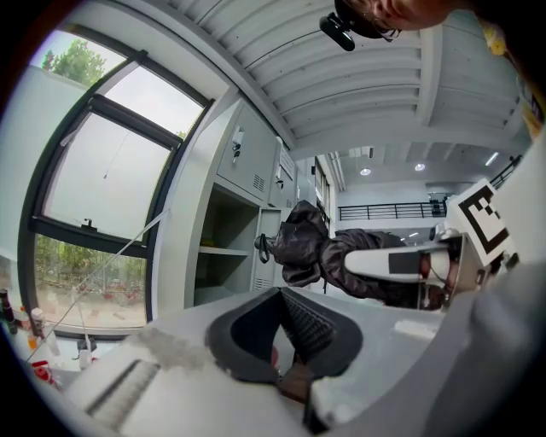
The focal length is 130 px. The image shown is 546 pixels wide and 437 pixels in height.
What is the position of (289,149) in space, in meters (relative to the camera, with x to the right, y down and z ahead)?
(0.221, -1.079, 1.812)

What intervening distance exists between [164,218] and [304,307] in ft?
3.19

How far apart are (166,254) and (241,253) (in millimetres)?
333

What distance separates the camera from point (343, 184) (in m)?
5.28

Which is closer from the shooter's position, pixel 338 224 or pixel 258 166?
pixel 258 166

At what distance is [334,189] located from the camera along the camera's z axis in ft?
17.46

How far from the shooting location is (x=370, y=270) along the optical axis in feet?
0.33

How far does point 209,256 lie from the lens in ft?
2.43

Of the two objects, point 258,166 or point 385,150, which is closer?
point 258,166

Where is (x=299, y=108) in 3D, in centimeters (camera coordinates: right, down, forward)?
(31.7, -143.3, 133.1)

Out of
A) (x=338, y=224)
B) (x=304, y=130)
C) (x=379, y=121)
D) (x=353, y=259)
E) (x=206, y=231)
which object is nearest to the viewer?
(x=353, y=259)

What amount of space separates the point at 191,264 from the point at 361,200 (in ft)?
20.13

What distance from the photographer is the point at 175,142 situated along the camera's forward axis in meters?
0.78

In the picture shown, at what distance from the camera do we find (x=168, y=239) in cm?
47.1

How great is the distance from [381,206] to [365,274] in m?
6.34

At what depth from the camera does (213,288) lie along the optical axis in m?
0.57

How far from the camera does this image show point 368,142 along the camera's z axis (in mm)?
1287
